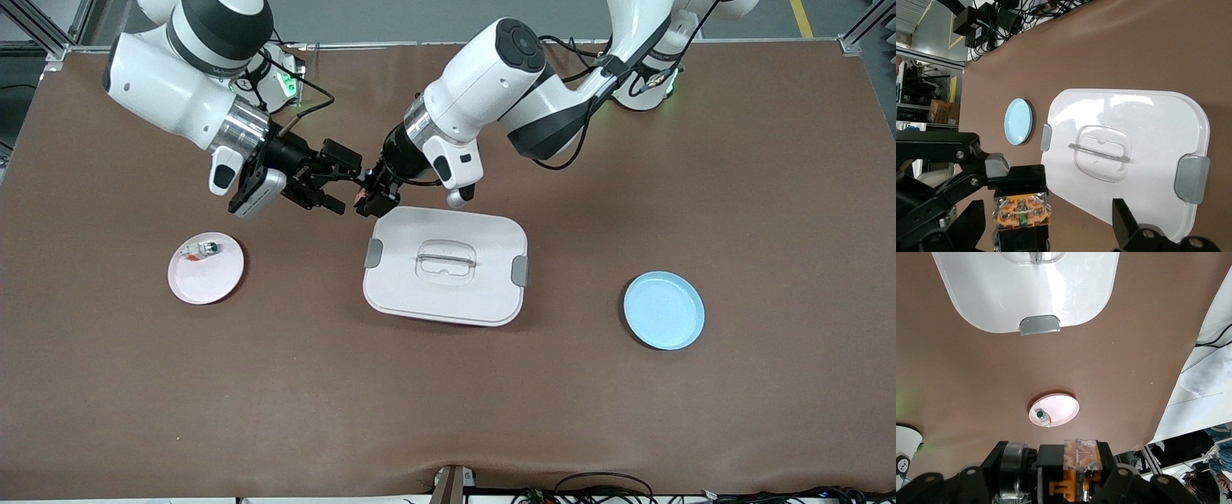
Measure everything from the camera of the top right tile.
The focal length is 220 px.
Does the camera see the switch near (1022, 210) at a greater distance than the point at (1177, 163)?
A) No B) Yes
A

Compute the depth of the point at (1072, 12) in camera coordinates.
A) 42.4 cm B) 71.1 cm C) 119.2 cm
B

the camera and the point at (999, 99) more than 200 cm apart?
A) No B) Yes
A

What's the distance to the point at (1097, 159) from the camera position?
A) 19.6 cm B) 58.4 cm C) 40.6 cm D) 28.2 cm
C

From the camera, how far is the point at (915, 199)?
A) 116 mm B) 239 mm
A

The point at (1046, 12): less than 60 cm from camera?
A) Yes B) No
B

